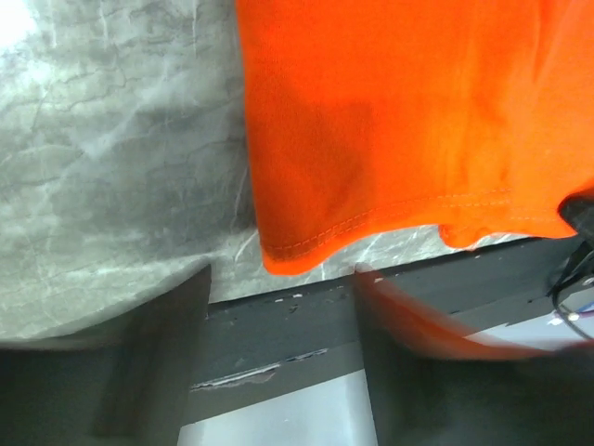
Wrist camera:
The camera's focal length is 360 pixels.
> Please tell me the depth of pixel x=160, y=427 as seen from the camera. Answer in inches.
4
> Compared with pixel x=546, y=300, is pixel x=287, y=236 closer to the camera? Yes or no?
Yes.
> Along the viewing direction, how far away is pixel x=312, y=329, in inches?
9
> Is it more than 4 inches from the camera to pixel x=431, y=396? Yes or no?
No.
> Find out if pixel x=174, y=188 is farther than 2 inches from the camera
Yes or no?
Yes.
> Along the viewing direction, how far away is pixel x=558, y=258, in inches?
12
